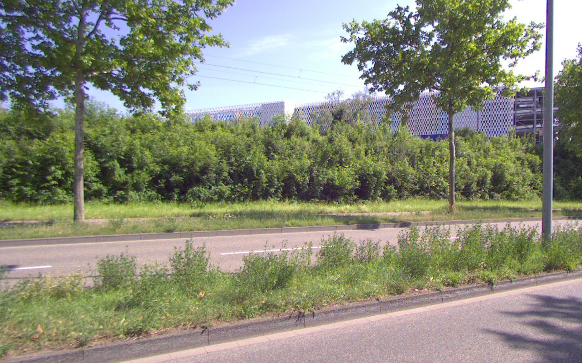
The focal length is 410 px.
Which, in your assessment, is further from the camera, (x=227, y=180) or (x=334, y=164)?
(x=334, y=164)

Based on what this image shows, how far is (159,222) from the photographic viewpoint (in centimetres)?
1206

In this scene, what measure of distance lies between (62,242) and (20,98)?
7.20 metres

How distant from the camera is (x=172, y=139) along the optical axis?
2778 centimetres

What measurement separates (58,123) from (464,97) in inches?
865

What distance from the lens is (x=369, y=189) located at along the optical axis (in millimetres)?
28960

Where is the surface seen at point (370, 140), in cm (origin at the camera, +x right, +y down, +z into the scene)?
(714, -353, 3620)

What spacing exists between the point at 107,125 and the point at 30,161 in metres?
6.28

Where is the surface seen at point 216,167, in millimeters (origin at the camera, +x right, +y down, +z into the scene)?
(-4433, -815, 25705)

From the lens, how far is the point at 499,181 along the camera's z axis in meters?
35.3

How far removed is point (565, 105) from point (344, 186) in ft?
48.5

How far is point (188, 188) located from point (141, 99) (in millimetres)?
10560

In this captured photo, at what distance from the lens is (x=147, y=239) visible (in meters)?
10.7

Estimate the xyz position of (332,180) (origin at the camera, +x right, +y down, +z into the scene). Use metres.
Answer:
(2.79, -0.09, 27.49)

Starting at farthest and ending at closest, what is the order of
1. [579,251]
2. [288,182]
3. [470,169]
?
[470,169], [288,182], [579,251]

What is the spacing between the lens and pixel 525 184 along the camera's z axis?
36249 millimetres

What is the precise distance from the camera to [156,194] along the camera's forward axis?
24039 mm

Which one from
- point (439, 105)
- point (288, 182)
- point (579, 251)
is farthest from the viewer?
point (288, 182)

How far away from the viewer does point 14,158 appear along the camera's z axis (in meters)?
22.0

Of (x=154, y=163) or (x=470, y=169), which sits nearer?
(x=154, y=163)

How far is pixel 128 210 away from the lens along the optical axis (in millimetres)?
17912

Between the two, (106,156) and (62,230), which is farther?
(106,156)

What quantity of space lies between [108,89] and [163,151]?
9745 mm
